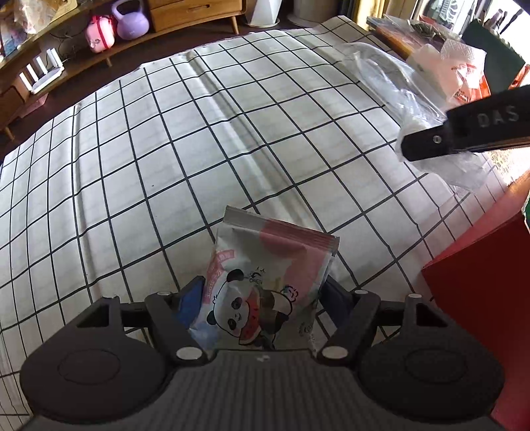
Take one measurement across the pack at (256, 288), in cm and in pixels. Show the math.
True size ≈ 6.1 cm
Endpoints: (207, 274), (316, 305)
Apparent size = √((316 - 207)² + (305 - 274)²) = 113 px
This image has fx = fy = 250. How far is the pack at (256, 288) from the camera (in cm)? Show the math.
Distance from the camera = focal length · true size / apparent size = 250 · 6.1 / 113 = 13.5 cm
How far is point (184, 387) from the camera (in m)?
0.047
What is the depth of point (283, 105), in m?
0.239
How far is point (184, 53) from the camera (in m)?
0.289
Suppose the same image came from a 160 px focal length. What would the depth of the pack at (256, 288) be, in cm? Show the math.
Distance from the camera = focal length · true size / apparent size = 160 · 6.1 / 113 = 8.6 cm
